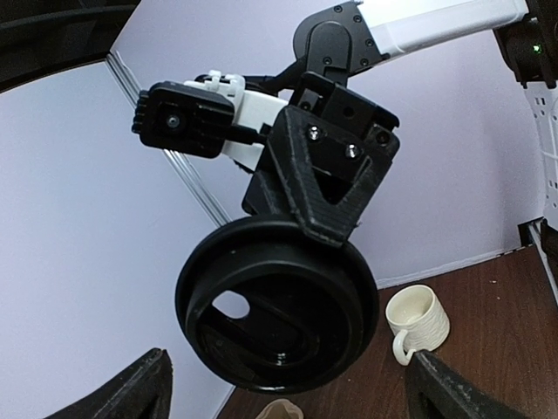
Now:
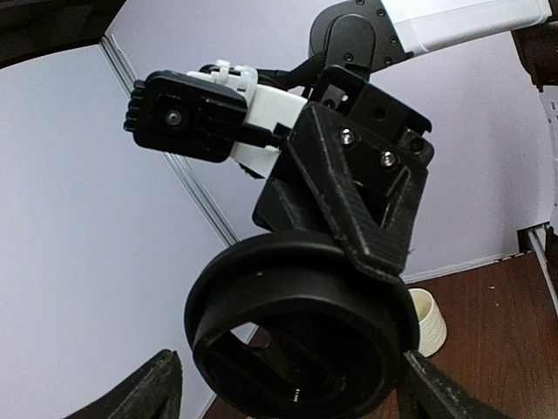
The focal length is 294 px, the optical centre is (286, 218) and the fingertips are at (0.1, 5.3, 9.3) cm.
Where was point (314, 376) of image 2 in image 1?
[292, 338]
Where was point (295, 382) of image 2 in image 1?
[276, 347]
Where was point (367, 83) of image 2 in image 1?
[337, 86]
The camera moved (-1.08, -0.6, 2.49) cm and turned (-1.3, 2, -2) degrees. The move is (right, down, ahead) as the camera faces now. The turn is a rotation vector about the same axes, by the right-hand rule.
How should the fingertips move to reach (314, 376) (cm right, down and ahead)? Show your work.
Same point in image 1: (292, 338)
Lens distortion: too large to triangulate
Depth ≈ 8.9 cm
Right of the camera ≈ 0.9 cm
Down from the camera ≈ 5.3 cm
Offset = (right, down, depth) − fingertips = (0.9, 5.3, 8.9) − (0.1, 5.3, 9.3) = (0.8, 0.0, -0.4) cm
Between the fingers? yes
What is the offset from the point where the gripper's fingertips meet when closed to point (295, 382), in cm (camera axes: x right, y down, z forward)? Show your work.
Same point in image 1: (276, 347)
Lens distortion: too large to triangulate
Depth ≈ 9.0 cm
Right of the camera ≈ 0.3 cm
Down from the camera ≈ 5.6 cm
Offset = (right, down, depth) − fingertips = (0.3, 5.6, 9.0) − (0.1, 5.3, 9.3) = (0.2, 0.3, -0.3) cm
Between the fingers? yes
